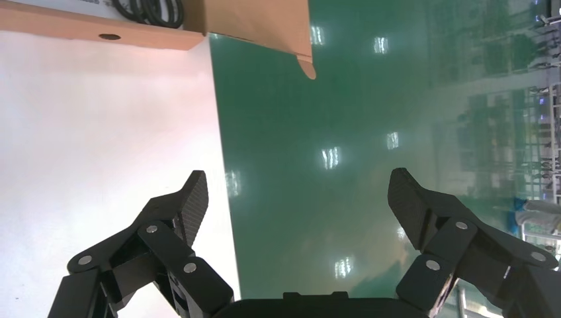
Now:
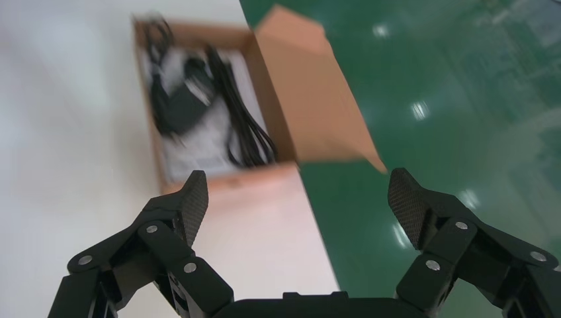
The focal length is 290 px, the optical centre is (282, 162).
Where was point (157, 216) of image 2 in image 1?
on the gripper
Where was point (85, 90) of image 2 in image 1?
out of view
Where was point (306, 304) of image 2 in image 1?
on the gripper
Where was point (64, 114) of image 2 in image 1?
out of view
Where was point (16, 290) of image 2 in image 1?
out of view
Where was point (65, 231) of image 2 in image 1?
out of view
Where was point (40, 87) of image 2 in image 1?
out of view
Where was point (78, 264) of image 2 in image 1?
on the gripper
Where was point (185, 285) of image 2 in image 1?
on the gripper
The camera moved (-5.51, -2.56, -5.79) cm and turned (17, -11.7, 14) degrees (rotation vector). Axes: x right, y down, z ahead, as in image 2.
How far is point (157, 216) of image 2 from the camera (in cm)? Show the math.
Match in image 1: it moves with the camera, so can't triangulate
Depth by eye ≈ 10.7 cm
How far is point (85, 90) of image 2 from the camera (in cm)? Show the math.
Match in image 1: out of view, so can't triangulate
Depth by eye ≈ 37.5 cm
